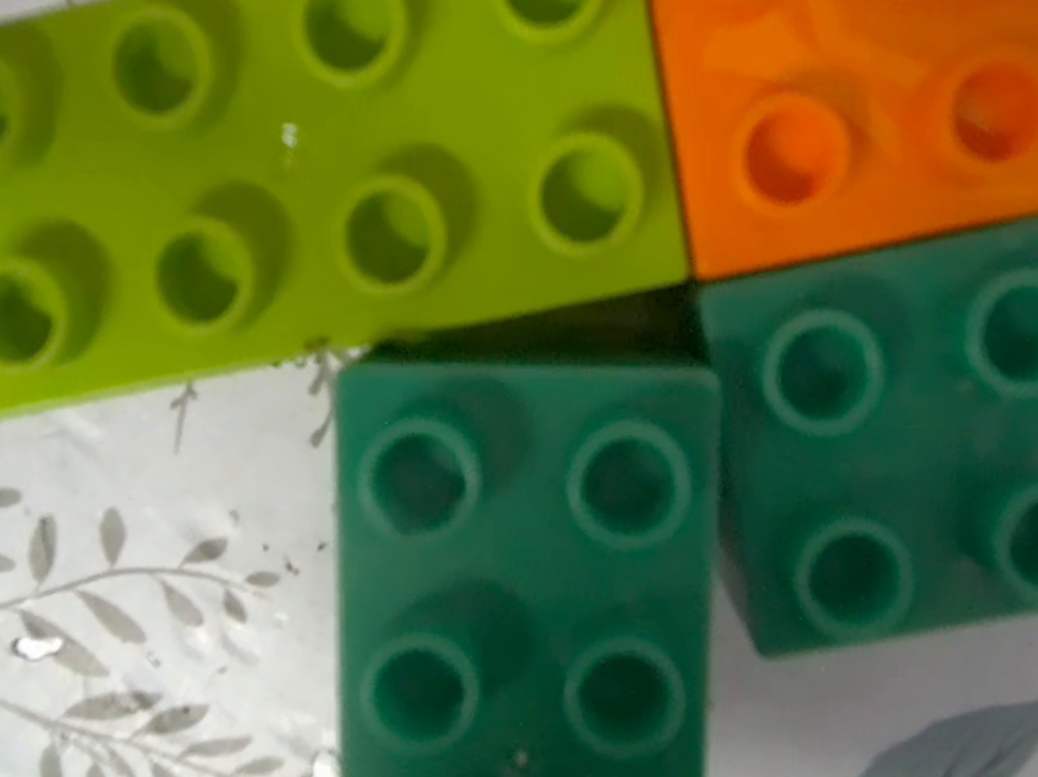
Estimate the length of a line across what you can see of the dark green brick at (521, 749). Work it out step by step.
Real span ≈ 3.1 cm
Endpoints: (341, 749), (705, 749)
Apparent span = 705 − 341 = 364 px
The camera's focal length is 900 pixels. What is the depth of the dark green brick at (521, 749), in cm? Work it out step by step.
Distance from the camera = focal length × real span / apparent span = 900 × 3.1 / 364 = 7.7 cm
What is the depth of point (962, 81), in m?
0.073
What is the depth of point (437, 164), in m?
0.079
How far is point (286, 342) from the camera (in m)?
0.082
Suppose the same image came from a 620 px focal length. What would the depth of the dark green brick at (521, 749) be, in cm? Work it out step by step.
Distance from the camera = focal length × real span / apparent span = 620 × 3.1 / 364 = 5.3 cm
